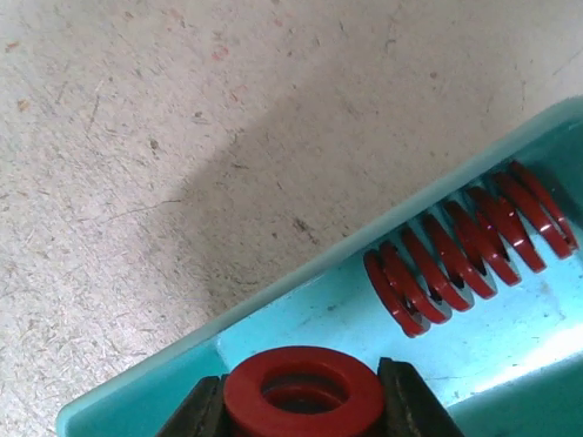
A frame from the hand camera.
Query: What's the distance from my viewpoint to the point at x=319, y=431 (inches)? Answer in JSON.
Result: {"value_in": 2.8}
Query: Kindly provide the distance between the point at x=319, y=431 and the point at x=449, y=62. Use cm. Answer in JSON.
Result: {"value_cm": 11.7}
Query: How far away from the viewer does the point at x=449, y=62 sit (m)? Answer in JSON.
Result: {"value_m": 0.142}
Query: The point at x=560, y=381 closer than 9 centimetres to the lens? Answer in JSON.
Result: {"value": false}
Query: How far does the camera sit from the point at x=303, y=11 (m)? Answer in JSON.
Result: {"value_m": 0.154}
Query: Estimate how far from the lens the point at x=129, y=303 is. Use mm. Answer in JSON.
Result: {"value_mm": 189}
